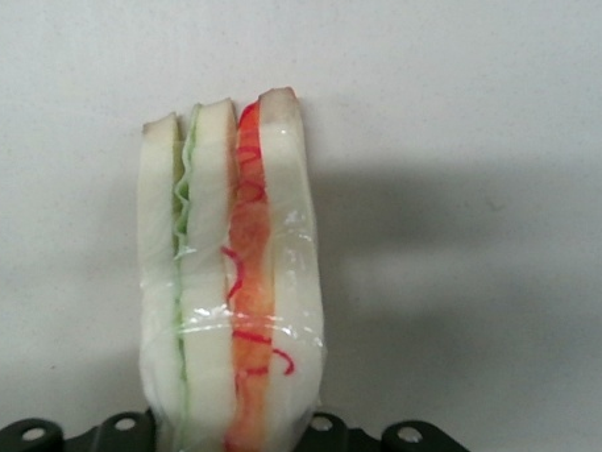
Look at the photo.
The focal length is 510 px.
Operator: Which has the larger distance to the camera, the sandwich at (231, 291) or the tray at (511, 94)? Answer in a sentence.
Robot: Between the sandwich at (231, 291) and the tray at (511, 94), the more distant from the lens is the tray.
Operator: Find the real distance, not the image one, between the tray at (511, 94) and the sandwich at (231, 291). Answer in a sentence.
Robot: The Euclidean distance from the tray at (511, 94) to the sandwich at (231, 291) measures 4.8 inches.
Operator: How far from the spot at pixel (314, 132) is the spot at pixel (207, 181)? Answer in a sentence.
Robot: The Euclidean distance from the spot at pixel (207, 181) to the spot at pixel (314, 132) measures 2.1 inches.
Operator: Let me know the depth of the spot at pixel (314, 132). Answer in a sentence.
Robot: The camera is separated from the spot at pixel (314, 132) by 7.0 inches.
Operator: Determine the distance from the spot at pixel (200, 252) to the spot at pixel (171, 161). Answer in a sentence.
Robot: A straight line from the spot at pixel (200, 252) to the spot at pixel (171, 161) would be 1.3 inches long.
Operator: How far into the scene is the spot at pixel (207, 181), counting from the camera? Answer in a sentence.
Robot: From where the picture was taken, the spot at pixel (207, 181) is about 5.4 inches away.
